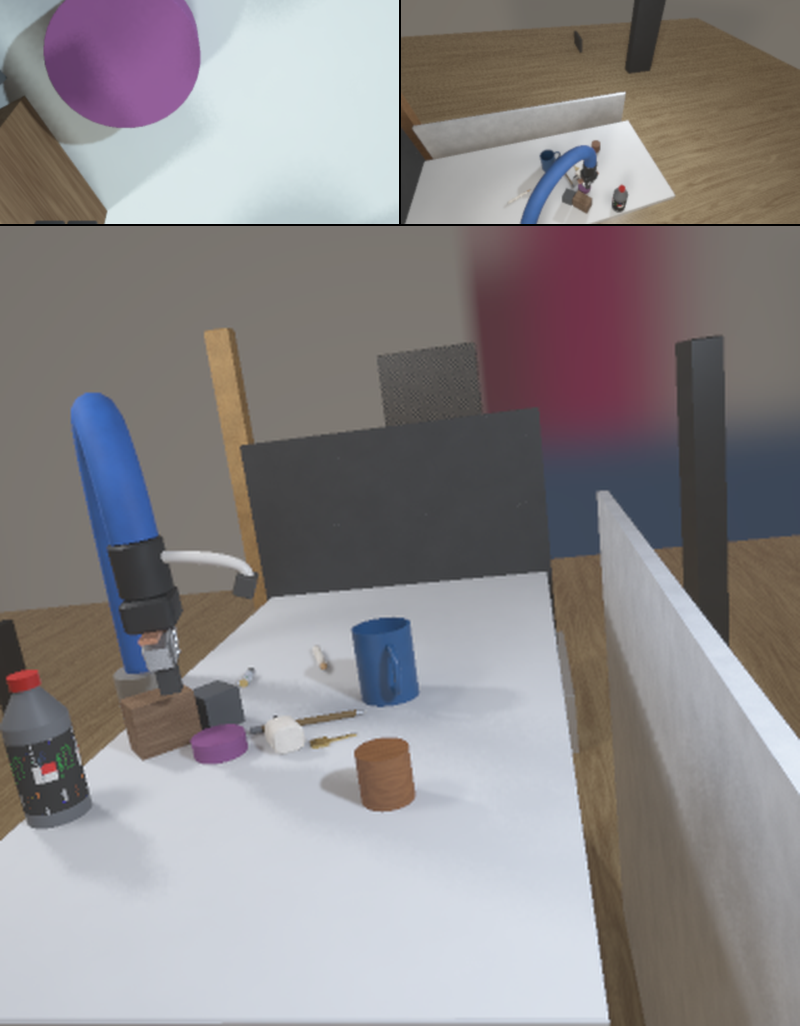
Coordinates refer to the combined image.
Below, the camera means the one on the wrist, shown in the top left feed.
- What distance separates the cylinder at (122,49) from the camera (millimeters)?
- 171 mm
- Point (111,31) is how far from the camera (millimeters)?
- 167 mm
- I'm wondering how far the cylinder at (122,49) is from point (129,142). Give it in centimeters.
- 6.0 cm
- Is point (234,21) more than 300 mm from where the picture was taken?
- no
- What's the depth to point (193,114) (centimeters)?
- 21.1 cm
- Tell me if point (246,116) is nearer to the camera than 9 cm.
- no
